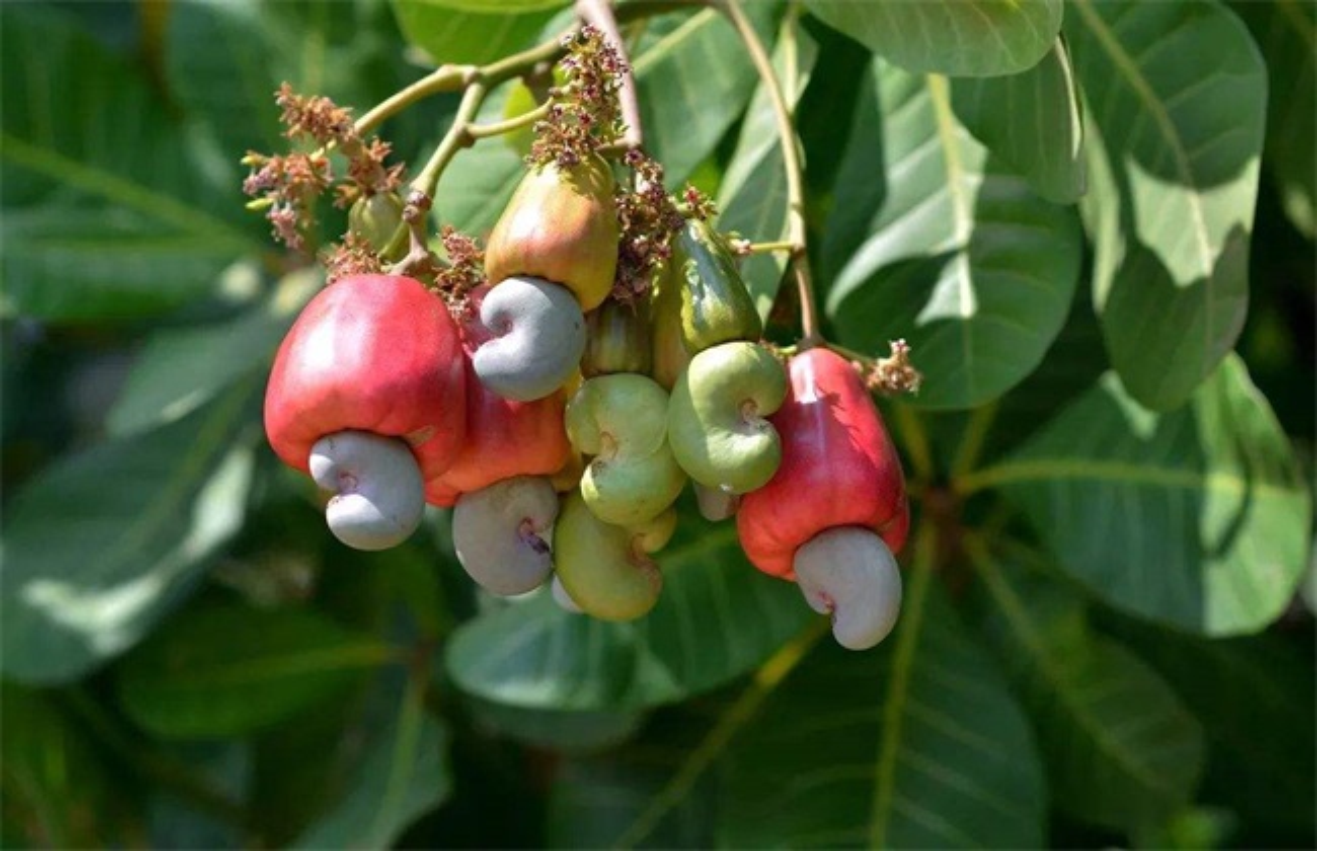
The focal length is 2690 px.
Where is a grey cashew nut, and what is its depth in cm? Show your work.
Location: (529, 339)
Edge pixels: (513, 398), (544, 280)
Span in pixels = √((544 - 513)² + (398 - 280)²) = 122 px
True span ≈ 3.4 cm
Distance from the camera = focal length × true span / span in pixels = 2690 × 3.4 / 122 = 75.0 cm
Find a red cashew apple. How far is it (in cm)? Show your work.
Location: (369, 402)
Edge pixels: (365, 548), (373, 276)
Span in pixels = √((373 - 365)² + (548 - 276)²) = 272 px
True span ≈ 7.6 cm
Distance from the camera = focal length × true span / span in pixels = 2690 × 7.6 / 272 = 75.2 cm
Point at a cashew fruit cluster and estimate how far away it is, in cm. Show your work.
Location: (588, 418)
Edge pixels: (278, 351), (904, 491)
Span in pixels = √((904 - 278)² + (491 - 351)²) = 641 px
True span ≈ 18.4 cm
Distance from the camera = focal length × true span / span in pixels = 2690 × 18.4 / 641 = 77.2 cm
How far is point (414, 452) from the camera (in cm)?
76.8
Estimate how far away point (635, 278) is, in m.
0.784
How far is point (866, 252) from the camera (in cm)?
104.3
